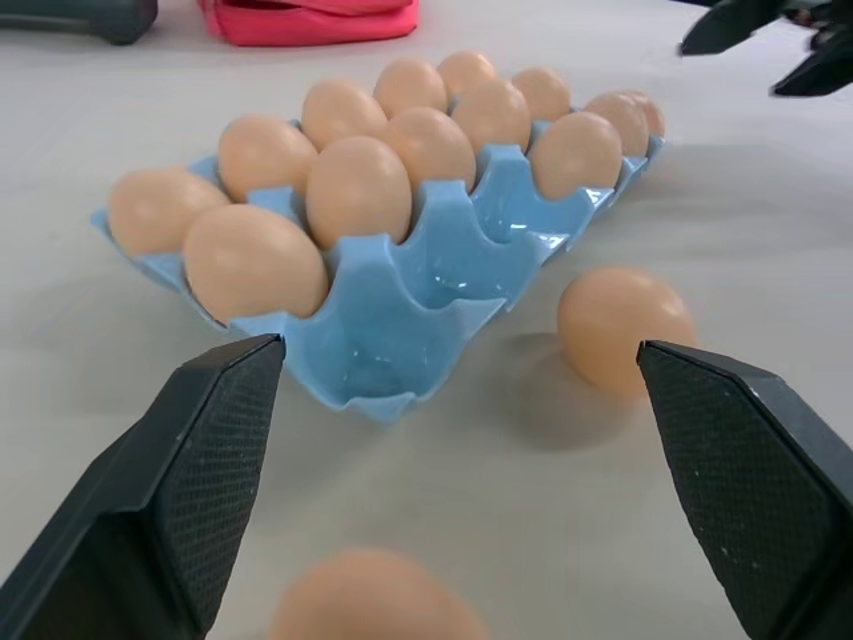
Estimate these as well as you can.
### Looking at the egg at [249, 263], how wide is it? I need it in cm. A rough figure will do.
4 centimetres

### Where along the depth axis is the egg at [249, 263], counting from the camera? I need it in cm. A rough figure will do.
15 centimetres

